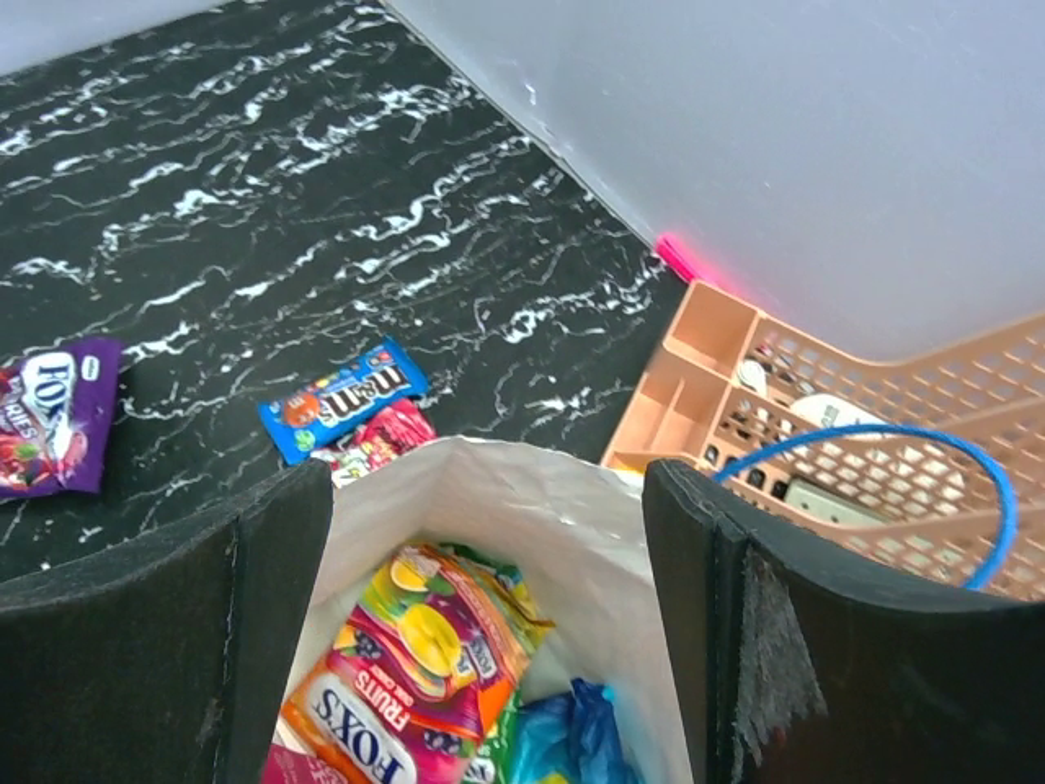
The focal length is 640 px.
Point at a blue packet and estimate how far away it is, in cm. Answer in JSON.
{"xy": [320, 412], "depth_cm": 52.8}
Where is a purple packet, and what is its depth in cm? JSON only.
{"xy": [56, 392], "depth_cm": 47.4}
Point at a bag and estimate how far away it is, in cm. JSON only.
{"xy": [557, 515], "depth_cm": 30.6}
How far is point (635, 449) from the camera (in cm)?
55.8
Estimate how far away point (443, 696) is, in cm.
38.6
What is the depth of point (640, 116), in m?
0.636
